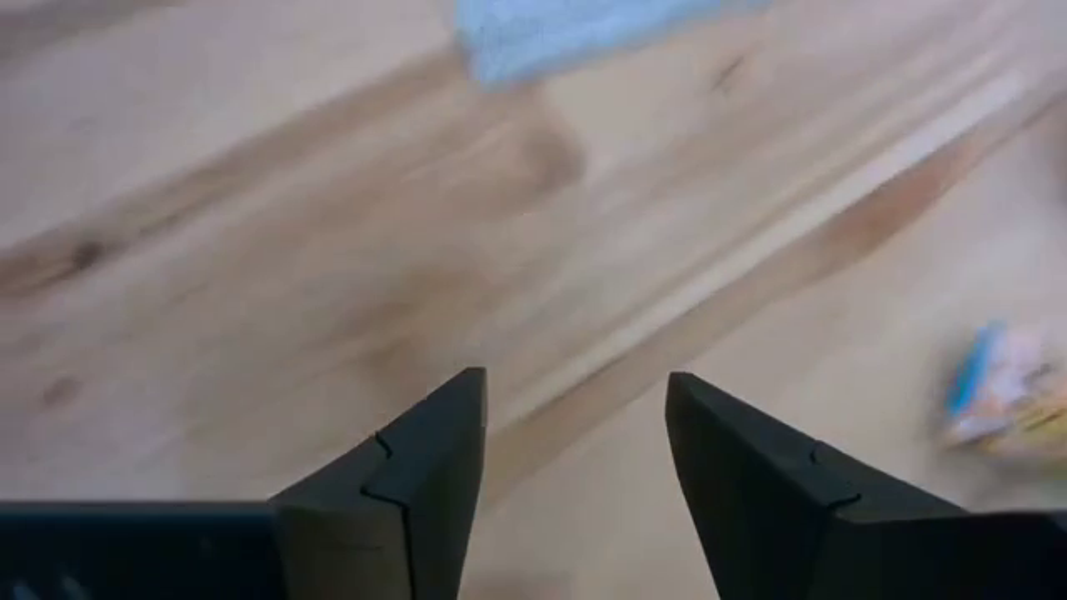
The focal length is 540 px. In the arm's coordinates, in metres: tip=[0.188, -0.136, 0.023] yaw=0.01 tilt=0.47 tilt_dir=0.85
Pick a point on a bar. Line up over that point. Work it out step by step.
Bar: at (1001, 384)
Going straight down, the gripper lands at: (541, 380)
Error right in the image ≈ 0.154 m
Error up in the image ≈ -0.008 m
Image right, in the arm's axes = (cos(yaw), sin(yaw)) = (cos(0.01), sin(0.01)) = (1.000, 0.010)
Image up, in the arm's axes = (-sin(yaw), cos(yaw)) = (-0.010, 1.000)
Move = error right × image right + error up × image up = 0.154 × (1.000, 0.010) + (-0.008) × (-0.010, 1.000) = (0.154, -0.006) m
Goal = tip + move = (0.188, -0.136) + (0.154, -0.006) = (0.342, -0.142) m
Length of the move = √(0.154² + (-0.006)²) = 0.154 m
Lined up to begin with (within 0.02 m)? 0.154 ≥ 0.02, so no
